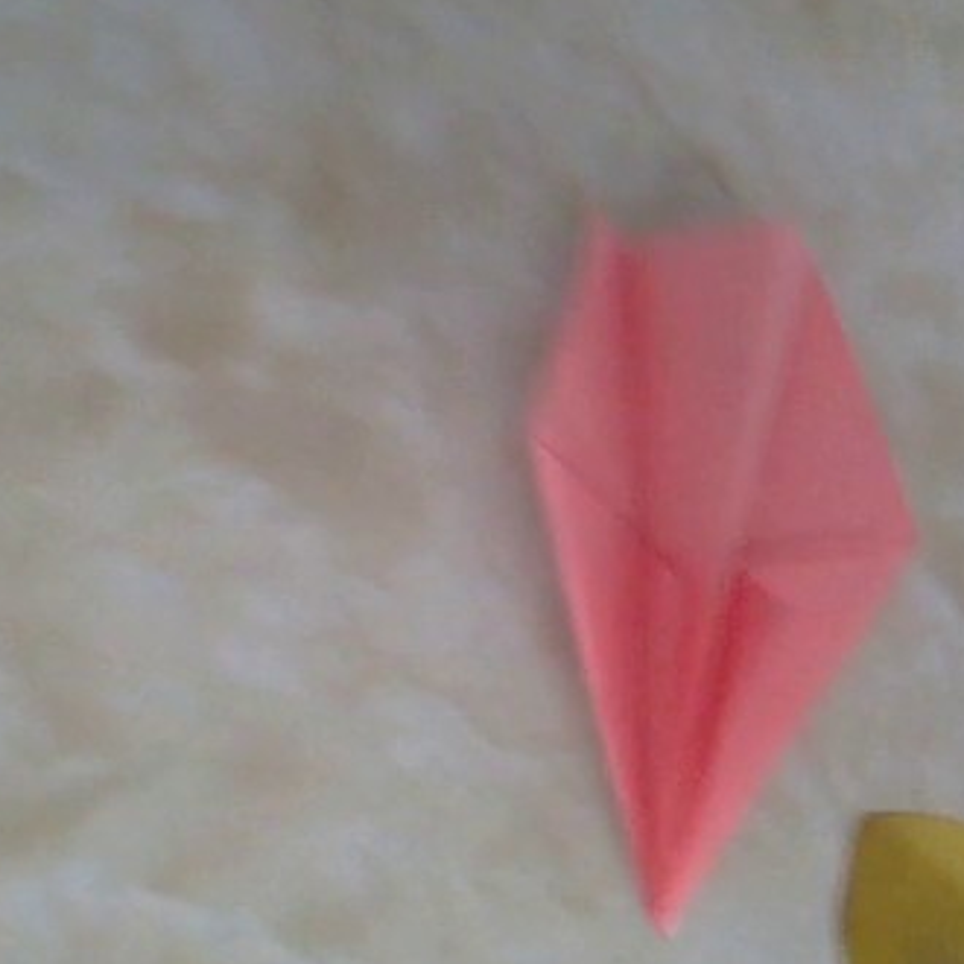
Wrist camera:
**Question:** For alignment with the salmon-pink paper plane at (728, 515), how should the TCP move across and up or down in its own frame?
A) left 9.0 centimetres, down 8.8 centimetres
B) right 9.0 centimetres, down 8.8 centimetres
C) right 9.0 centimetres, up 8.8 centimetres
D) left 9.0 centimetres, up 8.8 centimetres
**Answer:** B

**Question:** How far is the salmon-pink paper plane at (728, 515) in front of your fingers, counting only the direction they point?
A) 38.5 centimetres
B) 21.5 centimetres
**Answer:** B

